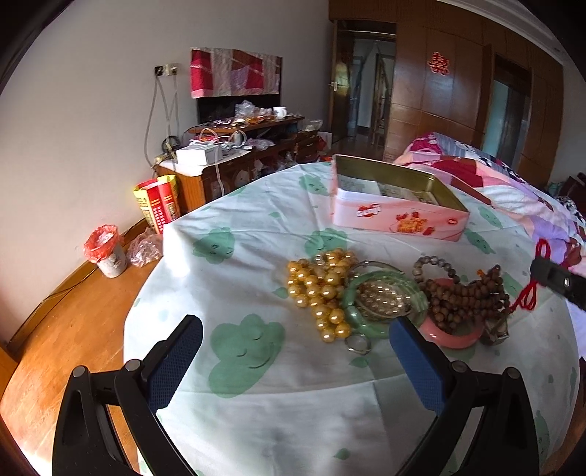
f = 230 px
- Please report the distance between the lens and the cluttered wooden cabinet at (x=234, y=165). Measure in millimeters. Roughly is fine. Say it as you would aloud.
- One thousand one hundred ninety-three millimetres.
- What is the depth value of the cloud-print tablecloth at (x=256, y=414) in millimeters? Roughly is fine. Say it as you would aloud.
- One hundred millimetres.
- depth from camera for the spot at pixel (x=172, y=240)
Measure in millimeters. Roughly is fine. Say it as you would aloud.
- Two hundred twenty-seven millimetres.
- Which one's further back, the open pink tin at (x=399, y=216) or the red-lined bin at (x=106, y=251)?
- The red-lined bin.
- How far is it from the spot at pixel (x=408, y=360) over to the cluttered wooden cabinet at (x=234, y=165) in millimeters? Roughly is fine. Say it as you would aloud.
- One thousand three hundred two millimetres.
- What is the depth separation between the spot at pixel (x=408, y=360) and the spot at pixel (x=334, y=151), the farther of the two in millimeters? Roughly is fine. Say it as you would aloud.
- Two thousand seven hundred one millimetres.
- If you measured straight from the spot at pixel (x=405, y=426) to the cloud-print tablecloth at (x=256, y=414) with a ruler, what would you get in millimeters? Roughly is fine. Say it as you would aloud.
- Ninety millimetres.
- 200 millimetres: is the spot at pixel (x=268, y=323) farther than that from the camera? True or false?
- False.
